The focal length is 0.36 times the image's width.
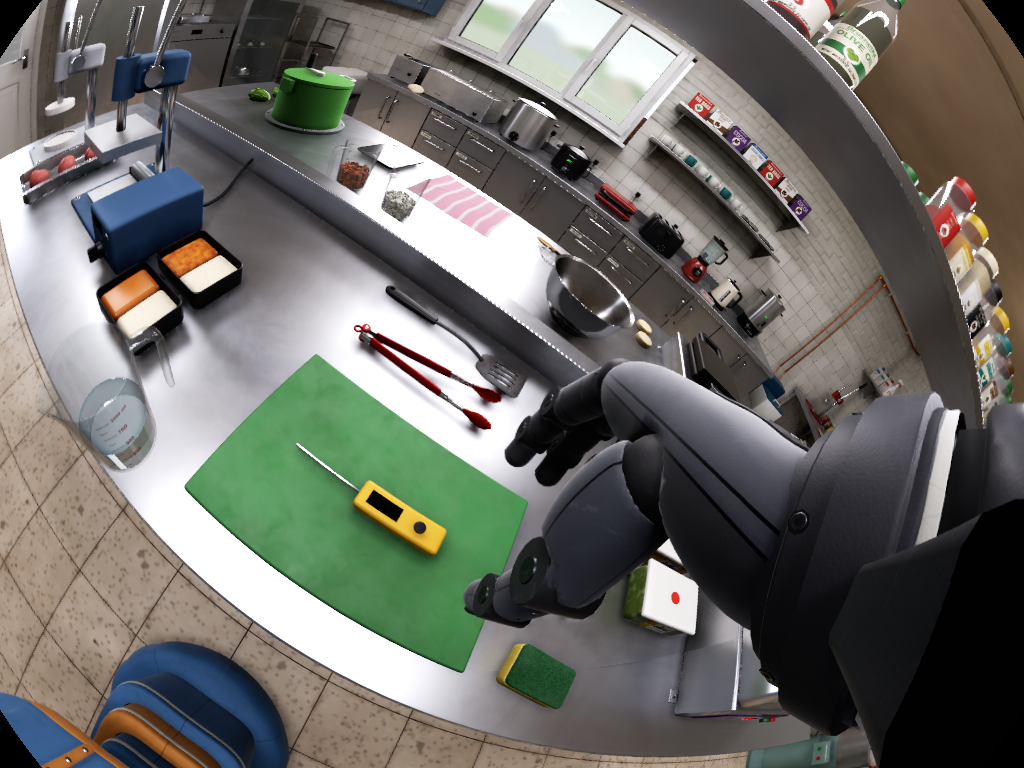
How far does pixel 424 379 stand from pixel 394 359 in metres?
0.059

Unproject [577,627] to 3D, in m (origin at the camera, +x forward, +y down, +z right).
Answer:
(0.465, 0.370, 0.100)

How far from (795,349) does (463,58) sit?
3.965 meters

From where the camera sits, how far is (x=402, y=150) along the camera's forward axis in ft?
3.605

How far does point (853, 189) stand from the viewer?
0.383m

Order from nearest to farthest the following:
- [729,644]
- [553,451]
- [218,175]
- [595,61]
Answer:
[553,451]
[729,644]
[218,175]
[595,61]

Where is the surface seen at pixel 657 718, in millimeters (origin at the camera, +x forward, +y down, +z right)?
(406, 576, 250)

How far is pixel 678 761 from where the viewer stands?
1.044m

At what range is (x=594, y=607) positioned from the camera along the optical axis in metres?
0.094

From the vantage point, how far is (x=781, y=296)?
100.79 inches

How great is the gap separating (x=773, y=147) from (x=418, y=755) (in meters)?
4.024

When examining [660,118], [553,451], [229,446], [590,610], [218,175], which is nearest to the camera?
[590,610]

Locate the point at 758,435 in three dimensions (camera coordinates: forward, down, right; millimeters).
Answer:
(63, 11, 51)

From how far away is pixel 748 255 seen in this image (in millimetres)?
2488

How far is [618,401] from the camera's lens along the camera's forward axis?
0.108 meters

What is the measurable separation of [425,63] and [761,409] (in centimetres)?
417.4

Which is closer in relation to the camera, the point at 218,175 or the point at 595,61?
the point at 218,175

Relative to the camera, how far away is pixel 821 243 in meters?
2.139

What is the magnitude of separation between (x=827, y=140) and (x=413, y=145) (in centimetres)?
262.0

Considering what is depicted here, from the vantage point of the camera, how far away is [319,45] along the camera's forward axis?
6.699ft

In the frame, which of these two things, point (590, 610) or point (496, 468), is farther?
point (496, 468)

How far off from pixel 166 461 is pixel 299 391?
0.214m

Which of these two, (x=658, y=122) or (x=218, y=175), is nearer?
(x=218, y=175)
